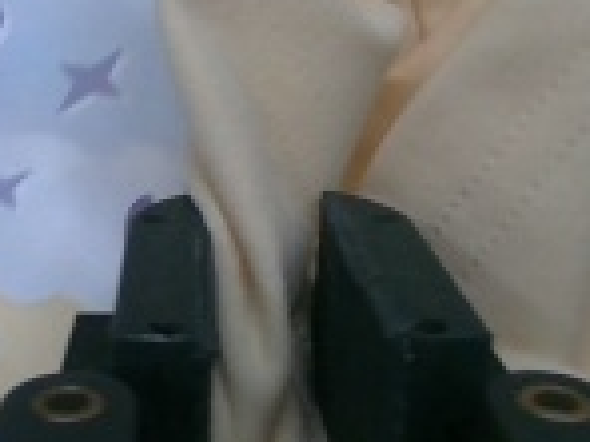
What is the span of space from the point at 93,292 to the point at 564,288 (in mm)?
53

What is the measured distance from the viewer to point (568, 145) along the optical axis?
0.11 m

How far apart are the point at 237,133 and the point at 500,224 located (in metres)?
0.03

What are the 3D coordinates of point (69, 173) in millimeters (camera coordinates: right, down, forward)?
(-29, -6, 109)

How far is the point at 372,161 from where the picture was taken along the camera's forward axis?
0.11 metres

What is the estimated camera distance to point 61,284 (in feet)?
0.31

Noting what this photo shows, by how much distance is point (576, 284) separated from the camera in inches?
4.00

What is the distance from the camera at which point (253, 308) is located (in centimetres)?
9.2

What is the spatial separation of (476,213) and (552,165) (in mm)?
10

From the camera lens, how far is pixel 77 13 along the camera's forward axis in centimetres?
13.0

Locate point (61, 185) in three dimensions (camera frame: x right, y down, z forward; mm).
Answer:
(-30, -5, 107)

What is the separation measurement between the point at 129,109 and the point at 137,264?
42 mm

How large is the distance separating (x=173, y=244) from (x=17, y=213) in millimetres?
27

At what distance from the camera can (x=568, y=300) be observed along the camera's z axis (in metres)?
0.10

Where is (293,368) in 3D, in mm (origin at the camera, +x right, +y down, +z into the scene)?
(0, 16, 94)

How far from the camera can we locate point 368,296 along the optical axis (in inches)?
3.12

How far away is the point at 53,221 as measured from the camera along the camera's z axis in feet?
0.34
